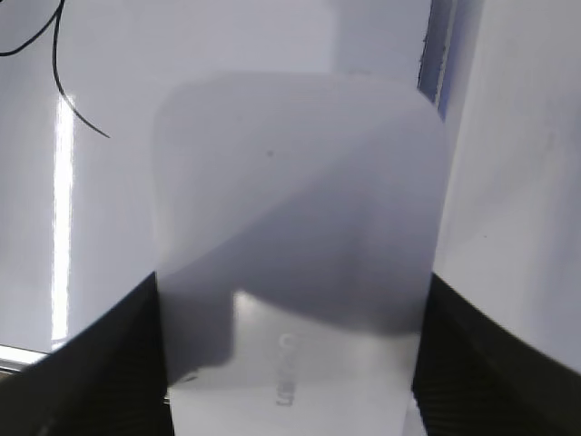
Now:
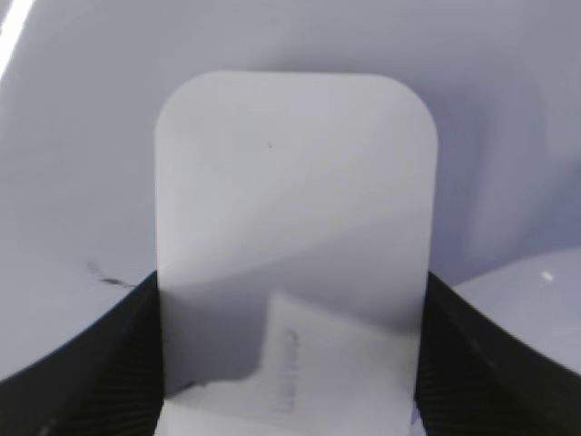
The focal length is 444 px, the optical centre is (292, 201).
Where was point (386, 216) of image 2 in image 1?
out of view
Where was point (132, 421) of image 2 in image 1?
on the gripper
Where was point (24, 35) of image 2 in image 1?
out of view
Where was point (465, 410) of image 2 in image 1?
on the gripper
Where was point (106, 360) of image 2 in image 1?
on the gripper
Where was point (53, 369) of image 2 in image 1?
on the gripper
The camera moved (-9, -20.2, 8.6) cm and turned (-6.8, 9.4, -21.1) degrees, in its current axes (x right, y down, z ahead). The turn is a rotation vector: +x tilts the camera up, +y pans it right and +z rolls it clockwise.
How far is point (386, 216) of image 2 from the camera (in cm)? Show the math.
Same point in image 1: out of view, so can't triangulate
Estimated depth ≈ 9.6 cm
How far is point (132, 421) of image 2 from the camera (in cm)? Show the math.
Same point in image 1: it moves with the camera, so can't triangulate
Estimated depth ≈ 8.7 cm
